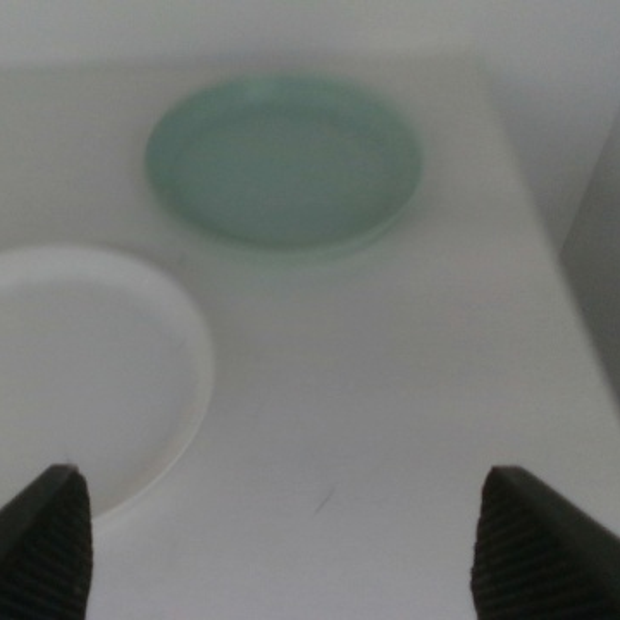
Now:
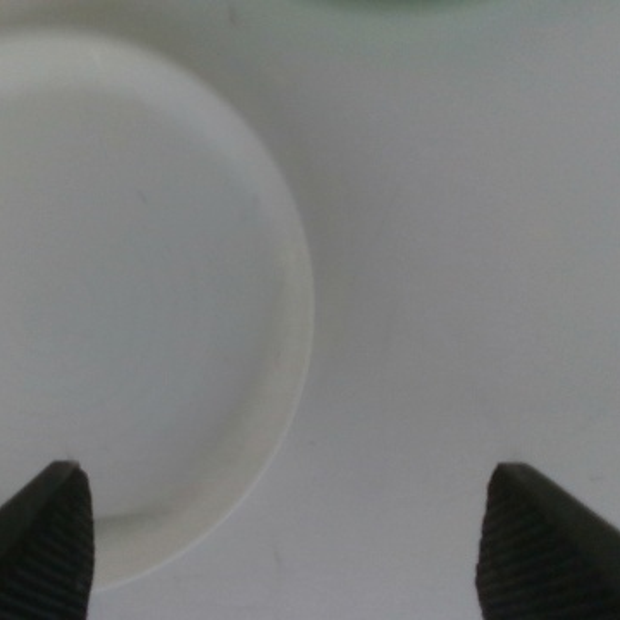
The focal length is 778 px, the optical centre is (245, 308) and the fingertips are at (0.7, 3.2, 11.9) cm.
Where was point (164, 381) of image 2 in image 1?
[114, 434]
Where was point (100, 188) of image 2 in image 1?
[92, 328]
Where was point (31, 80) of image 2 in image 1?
[59, 269]
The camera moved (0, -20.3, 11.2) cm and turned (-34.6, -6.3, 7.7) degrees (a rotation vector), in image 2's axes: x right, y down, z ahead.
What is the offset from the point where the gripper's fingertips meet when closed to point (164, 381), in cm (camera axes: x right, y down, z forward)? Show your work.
Same point in image 1: (114, 434)
Lens distortion: small
With the camera's turn undone = (114, 434) rotated by (34.6, 6.3, -7.7) degrees = (181, -46)
Disparity in y = -46 - 381 = -427 px
Pixels from centre = -46 - 308 = -354 px
Depth = (focal length * move down - pixels from centre * move ahead) / disparity = (778 * (-20.3) - (-354) * 11.2) / (-427) = (-15793.4 - (-3964.8)) / (-427) = -11828.6 / (-427) = 27.7 cm
Right of the camera = (x - centre x) * depth / focal length = (164 - 245) * 27.7 / 778 = -2.9 cm
Down from the camera = (y - centre y) * depth / focal length = (381 - 308) * 27.7 / 778 = 2.6 cm
From the fingertips = (right, down, depth) - fingertips = (-2.9, 2.6, 27.7) - (0.7, 3.2, 11.9) = (-3.6, -0.6, 15.8) cm
Would closing now pinch that exact spot? no
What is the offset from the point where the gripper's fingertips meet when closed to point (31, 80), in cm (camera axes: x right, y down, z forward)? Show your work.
Same point in image 1: (59, 269)
Lens distortion: small
With the camera's turn undone = (59, 269) rotated by (34.6, 6.3, -7.7) degrees = (75, -250)
Disparity in y = -250 - 80 = -330 px
Pixels from centre = -250 - 308 = -558 px
Depth = (focal length * move down - pixels from centre * move ahead) / disparity = (778 * (-20.3) - (-558) * 11.2) / (-330) = (-15793.4 - (-6249.6)) / (-330) = -9543.8 / (-330) = 28.9 cm
Right of the camera = (x - centre x) * depth / focal length = (31 - 245) * 28.9 / 778 = -7.9 cm
Down from the camera = (y - centre y) * depth / focal length = (80 - 308) * 28.9 / 778 = -8.5 cm
From the fingertips = (right, down, depth) - fingertips = (-7.9, -8.5, 28.9) - (0.7, 3.2, 11.9) = (-8.6, -11.7, 17.0) cm
Would closing now pinch that exact spot? no
